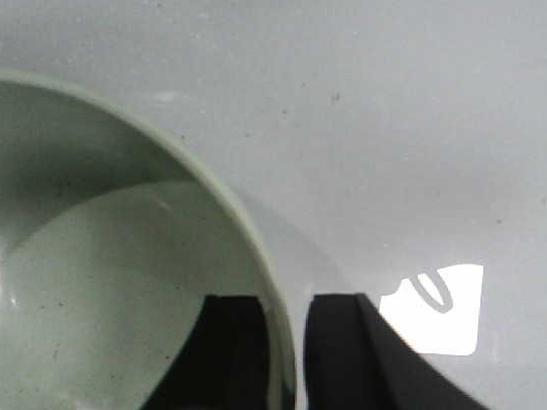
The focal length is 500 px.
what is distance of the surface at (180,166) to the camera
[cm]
roughly 15.6 cm
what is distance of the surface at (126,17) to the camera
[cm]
roughly 15.7 cm
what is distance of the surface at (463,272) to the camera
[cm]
roughly 15.9 cm
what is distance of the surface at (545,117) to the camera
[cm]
roughly 14.9 cm
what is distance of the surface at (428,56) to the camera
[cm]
roughly 14.9 cm
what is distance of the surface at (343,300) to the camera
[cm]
roughly 10.9 cm
